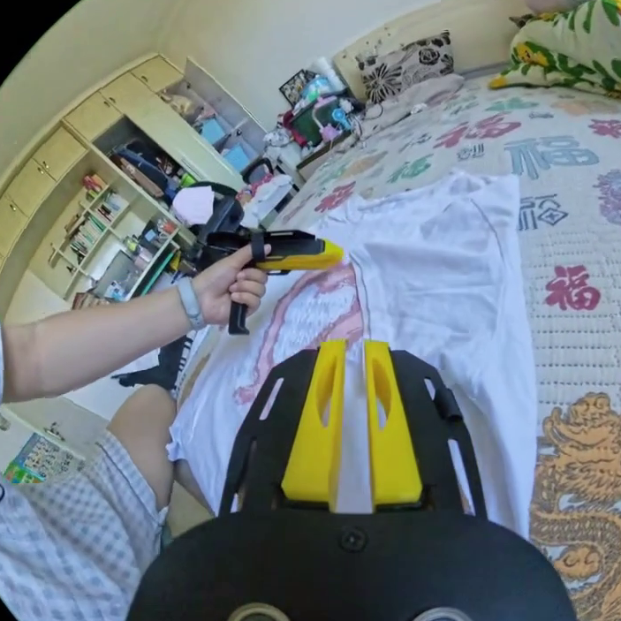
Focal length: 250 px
foreground pick, the point at 424,435 vs the point at 400,201 - the point at 424,435
distance from camera to the point at 525,309 - 14.1 centimeters
nearer to lens (the point at 327,273 / the point at 554,428) - the point at 554,428
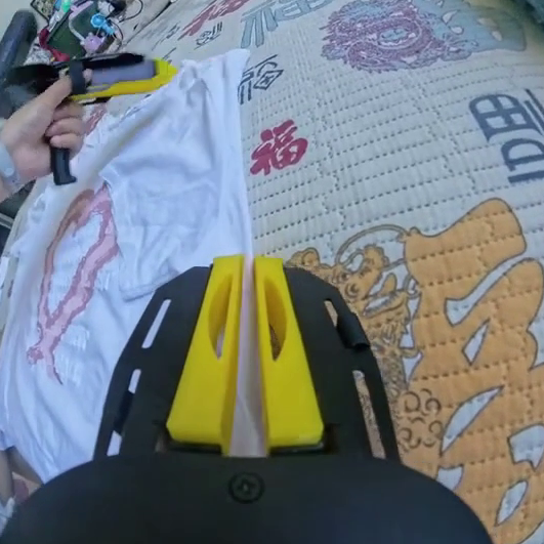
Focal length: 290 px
foreground pick, the point at 78,97 vs the point at 29,365 - the point at 78,97
distance from camera to the point at 465,210 - 12.1 centimeters
nearer to lens (the point at 430,420 / the point at 393,322) - the point at 430,420
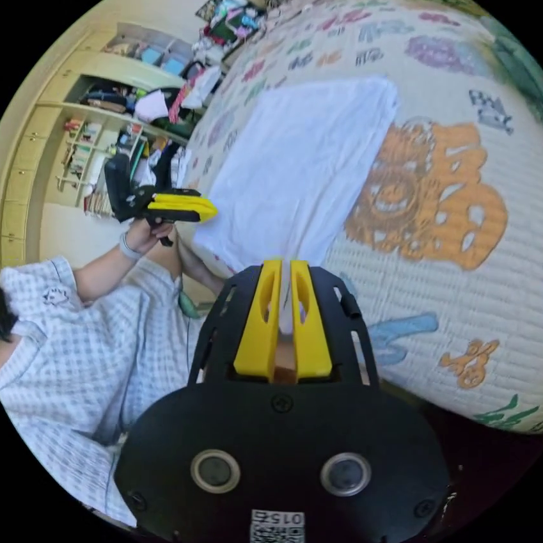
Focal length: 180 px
foreground pick, the point at 271,233 vs the point at 400,353 - the point at 400,353
distance from camera to the point at 236,318 - 8.0 centimeters
nearer to lens (the point at 240,181 / the point at 313,177) - the point at 313,177
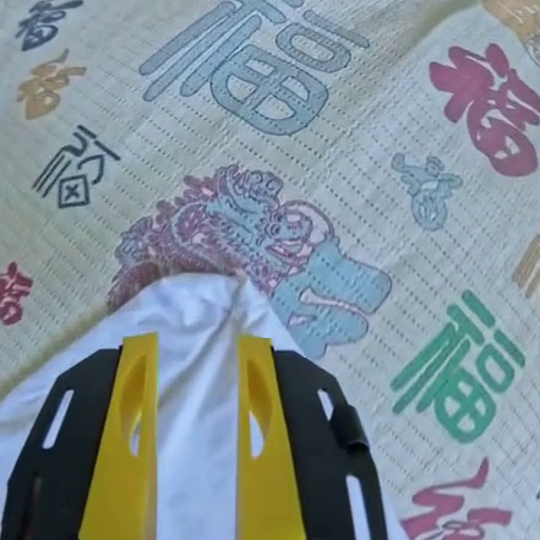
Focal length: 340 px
distance from camera to the point at 206,336 - 21.7 centimeters
nearer to lens (the point at 292,104 / the point at 268,519) - the point at 268,519
